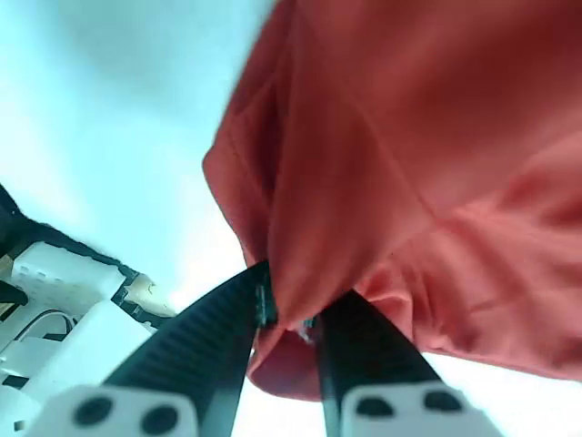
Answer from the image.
**Question:** does the red shirt @ x=409, y=137 sit closer to the lens than the surface at x=401, y=342 does
**Answer:** Nope.

**Question:** How far does the surface at x=406, y=421 lie from the point of view of this shot? Reply in plain English.
**Answer:** Looks like 0.071 meters.

**Question:** Give me the range from the camera to the surface at x=500, y=400. Reply in plain English.
**Answer:** Estimated at 0.190 meters.

**Question:** How far is it from the surface at x=39, y=155 over to the red shirt @ x=409, y=137? Reply in plain English.
**Answer:** Around 0.161 meters, point to point.

